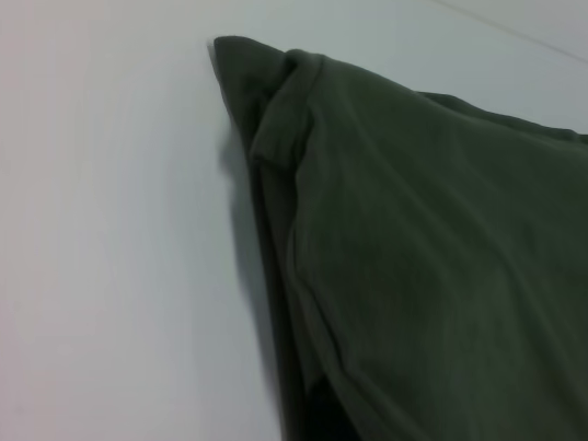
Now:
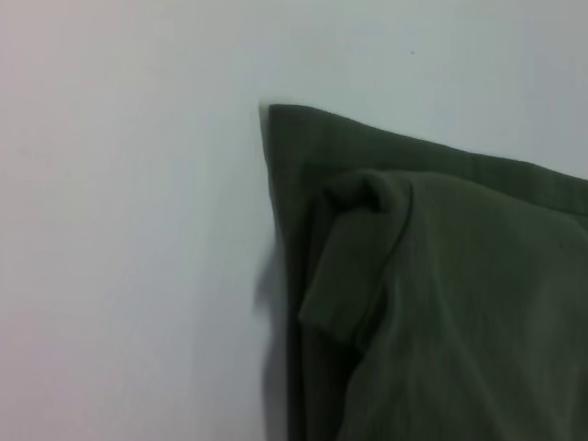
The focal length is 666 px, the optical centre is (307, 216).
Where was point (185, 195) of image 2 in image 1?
[185, 419]
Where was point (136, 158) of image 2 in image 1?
[131, 390]
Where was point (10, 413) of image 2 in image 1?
out of view
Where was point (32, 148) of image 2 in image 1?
[26, 401]
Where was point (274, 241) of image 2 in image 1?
out of view
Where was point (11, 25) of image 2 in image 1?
[1, 284]
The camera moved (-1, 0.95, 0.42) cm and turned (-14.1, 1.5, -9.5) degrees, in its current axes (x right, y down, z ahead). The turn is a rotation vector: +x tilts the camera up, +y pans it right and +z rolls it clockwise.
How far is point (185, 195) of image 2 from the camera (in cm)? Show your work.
Match in image 1: (185, 419)
Lens distortion: small
With the camera's turn undone = (185, 419) rotated by (14.1, -1.5, 9.5) degrees = (154, 227)
Parallax in y = 227 - 195 = 32 px
Pixels from centre = 227 - 216 = 11 px
Depth = (focal length × move down - pixels from centre × move ahead) / parallax = (666 × 0.95 - 11 × 0.42) / 32 = (632.7 - 4.62) / 32 = 628.08 / 32 = 19.6 cm
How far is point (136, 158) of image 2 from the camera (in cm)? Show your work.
Match in image 1: (131, 390)
Lens distortion: small
With the camera's turn undone = (131, 390) rotated by (14.1, -1.5, 9.5) degrees = (105, 192)
Parallax in y = 192 - 158 = 34 px
Pixels from centre = 192 - 216 = -24 px
Depth = (focal length × move down - pixels from centre × move ahead) / parallax = (666 × 0.95 - (-24) × 0.42) / 34 = (632.7 - (-10.08)) / 34 = 642.78 / 34 = 18.9 cm
